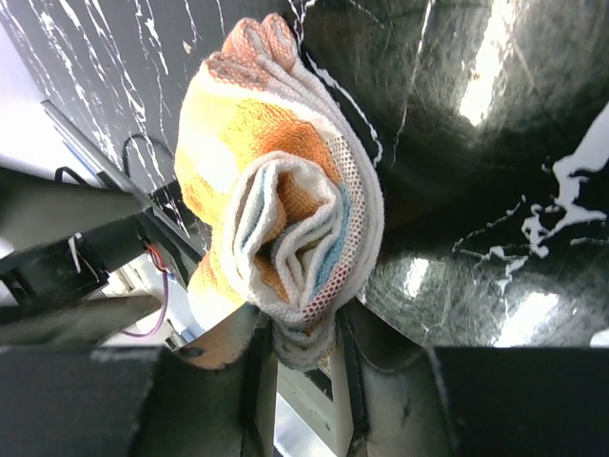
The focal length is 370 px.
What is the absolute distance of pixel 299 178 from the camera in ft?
0.37

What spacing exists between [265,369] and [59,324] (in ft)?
0.39

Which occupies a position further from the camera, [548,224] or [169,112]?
[169,112]

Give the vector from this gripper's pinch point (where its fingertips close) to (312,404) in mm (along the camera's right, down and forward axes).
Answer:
(6, 134, 184)

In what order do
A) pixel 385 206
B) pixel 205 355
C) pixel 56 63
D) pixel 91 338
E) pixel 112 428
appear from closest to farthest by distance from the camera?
pixel 112 428
pixel 205 355
pixel 385 206
pixel 91 338
pixel 56 63

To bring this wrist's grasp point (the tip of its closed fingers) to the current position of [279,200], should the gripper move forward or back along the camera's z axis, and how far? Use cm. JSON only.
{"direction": "back", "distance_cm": 3.6}

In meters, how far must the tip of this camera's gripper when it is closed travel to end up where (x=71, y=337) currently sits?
0.11

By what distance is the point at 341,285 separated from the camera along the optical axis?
0.364 feet

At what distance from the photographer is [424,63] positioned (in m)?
0.09

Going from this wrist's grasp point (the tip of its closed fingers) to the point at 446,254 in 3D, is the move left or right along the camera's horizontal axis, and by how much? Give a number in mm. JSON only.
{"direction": "right", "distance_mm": 45}

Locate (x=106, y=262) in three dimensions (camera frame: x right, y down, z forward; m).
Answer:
(-0.236, 0.035, 0.432)

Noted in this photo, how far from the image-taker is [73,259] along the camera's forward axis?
40.1 centimetres

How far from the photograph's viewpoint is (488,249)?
103 millimetres

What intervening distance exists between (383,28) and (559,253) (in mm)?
69

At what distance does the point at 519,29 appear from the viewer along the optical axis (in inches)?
2.75

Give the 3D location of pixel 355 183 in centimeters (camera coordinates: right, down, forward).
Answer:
(1.4, -1.5, 11.3)

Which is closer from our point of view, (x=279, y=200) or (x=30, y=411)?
(x=30, y=411)

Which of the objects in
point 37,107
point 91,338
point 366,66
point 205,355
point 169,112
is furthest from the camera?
point 37,107

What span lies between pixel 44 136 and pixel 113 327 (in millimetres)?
603

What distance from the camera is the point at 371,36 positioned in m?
0.09

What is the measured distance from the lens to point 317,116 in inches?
4.38

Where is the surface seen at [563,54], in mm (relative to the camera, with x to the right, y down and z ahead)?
(46, -32, 67)

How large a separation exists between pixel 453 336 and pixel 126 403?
4.98 inches

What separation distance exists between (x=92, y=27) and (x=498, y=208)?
0.27m

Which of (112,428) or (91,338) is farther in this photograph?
(91,338)

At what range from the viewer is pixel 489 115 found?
0.08m
